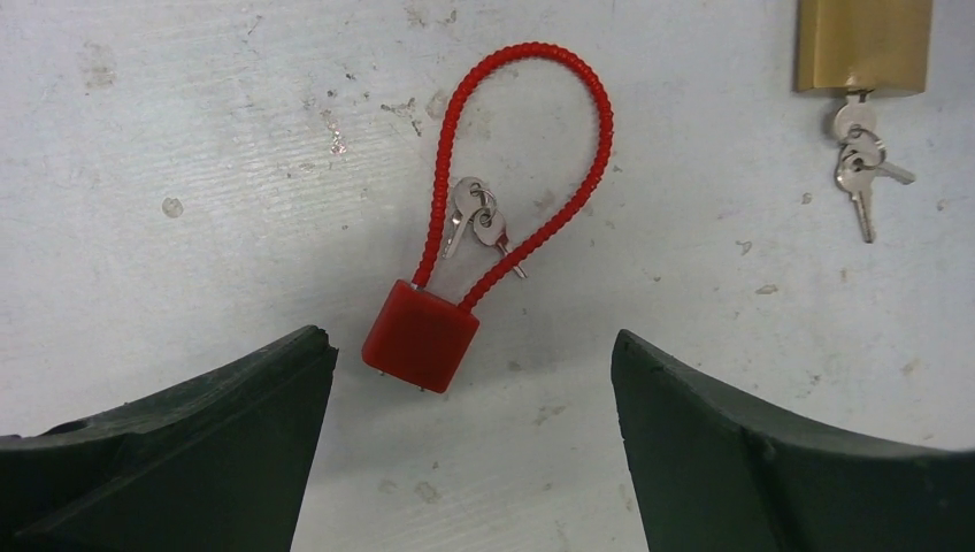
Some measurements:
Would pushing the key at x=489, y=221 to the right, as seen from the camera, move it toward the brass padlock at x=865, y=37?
yes

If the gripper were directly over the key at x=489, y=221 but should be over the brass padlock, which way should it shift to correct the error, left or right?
right

